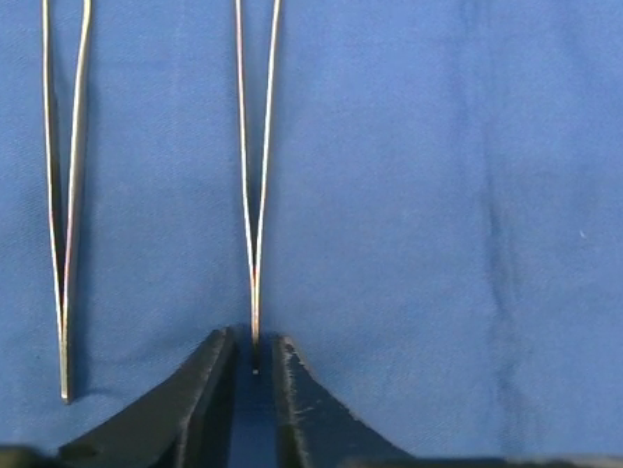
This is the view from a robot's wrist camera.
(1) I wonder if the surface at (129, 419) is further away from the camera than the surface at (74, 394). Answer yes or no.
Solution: no
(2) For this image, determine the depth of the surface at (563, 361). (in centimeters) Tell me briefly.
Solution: It's 15.5 cm away.
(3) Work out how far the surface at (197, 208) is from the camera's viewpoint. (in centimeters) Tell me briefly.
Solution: 14.6 cm, roughly.
